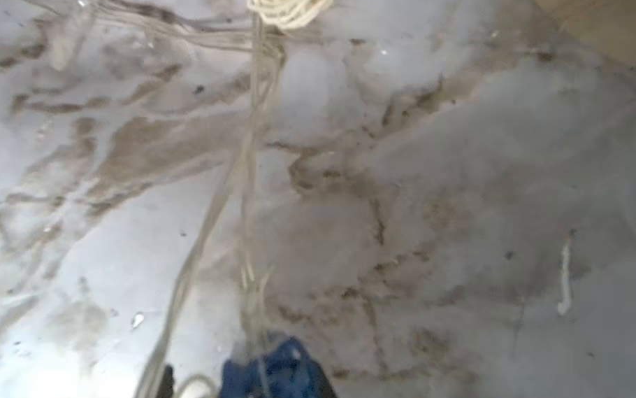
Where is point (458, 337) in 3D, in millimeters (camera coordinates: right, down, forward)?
(33, 31, 133)

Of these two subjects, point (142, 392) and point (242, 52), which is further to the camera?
point (242, 52)

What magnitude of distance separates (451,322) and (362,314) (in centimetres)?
2.2

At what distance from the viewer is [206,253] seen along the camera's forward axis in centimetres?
13.0

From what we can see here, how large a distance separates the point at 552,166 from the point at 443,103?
0.030 meters

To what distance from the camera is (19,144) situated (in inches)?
5.03

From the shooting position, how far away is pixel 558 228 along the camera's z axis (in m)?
0.132

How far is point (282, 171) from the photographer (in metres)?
0.130

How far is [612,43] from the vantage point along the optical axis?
12.4 cm

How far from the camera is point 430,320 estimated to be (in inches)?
5.21

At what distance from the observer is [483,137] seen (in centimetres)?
13.0

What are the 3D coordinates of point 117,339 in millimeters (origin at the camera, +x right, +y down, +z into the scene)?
(-57, 36, 131)

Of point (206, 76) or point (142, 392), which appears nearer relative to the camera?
point (142, 392)

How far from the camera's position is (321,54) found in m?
0.128

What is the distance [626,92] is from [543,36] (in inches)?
0.90

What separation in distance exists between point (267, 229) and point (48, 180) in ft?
0.218

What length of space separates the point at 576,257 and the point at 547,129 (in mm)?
30

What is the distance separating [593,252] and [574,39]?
0.163 feet

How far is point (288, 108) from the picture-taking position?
12.9 cm

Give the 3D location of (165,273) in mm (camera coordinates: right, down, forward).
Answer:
(-43, 19, 130)

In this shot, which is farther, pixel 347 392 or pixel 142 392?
pixel 347 392
